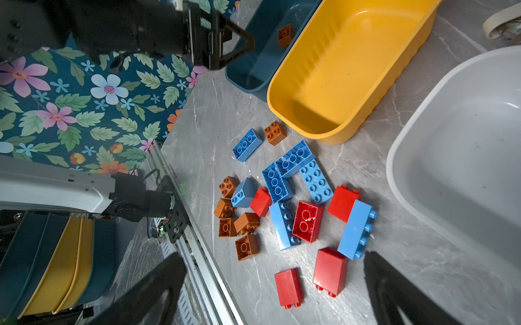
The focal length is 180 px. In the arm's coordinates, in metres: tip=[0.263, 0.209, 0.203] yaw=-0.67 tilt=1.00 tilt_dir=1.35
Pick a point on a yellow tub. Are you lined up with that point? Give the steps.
Yellow tub: pixel (357, 44)
Spot straight below the gripper: (344, 251)
Gap right in the image ~ 0.061 m
Gap up in the image ~ 0.296 m
Image right, in the arm's axes = (cos(yaw), sin(yaw)) = (cos(-0.67), sin(-0.67)) = (0.784, -0.621)
Image up, in the arm's axes = (-sin(yaw), cos(yaw)) = (0.621, 0.784)
Move = gap right * image right + gap up * image up = 0.061 * (0.784, -0.621) + 0.296 * (0.621, 0.784) = (0.232, 0.194) m
Target = tip + move = (0.263, 0.209) + (0.232, 0.194) = (0.495, 0.403) m
Distance to move = sqrt(0.232**2 + 0.194**2) = 0.302 m
Lined up (within 0.02 m)? 0.302 >= 0.02, so no
